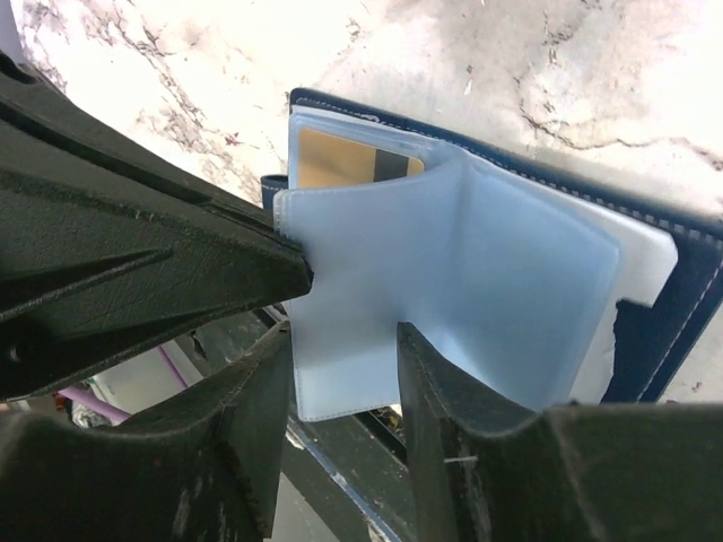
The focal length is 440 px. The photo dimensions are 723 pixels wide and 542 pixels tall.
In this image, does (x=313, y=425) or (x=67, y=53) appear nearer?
(x=313, y=425)

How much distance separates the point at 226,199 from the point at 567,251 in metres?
0.088

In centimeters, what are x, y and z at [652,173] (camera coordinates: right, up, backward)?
(7.1, 2.5, -10.8)

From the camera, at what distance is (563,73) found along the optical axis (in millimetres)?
114

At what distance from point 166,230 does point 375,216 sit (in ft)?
0.176

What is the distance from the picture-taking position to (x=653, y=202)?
0.360 ft

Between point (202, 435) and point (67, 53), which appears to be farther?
point (67, 53)

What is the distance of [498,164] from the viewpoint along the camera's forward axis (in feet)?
0.441

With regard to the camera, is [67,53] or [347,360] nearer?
[347,360]

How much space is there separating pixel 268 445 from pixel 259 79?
0.163 meters

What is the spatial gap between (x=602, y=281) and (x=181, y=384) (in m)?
0.412

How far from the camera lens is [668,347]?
114 millimetres

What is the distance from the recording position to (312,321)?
0.133m

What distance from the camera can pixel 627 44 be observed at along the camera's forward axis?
10.2cm

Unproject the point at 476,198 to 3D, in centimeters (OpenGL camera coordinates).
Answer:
(3.3, 2.3, -13.2)

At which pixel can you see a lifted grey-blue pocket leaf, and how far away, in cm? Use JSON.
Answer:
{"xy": [451, 271], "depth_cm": 14.5}

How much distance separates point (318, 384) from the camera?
146 millimetres

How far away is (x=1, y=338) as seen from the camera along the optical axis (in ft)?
0.341
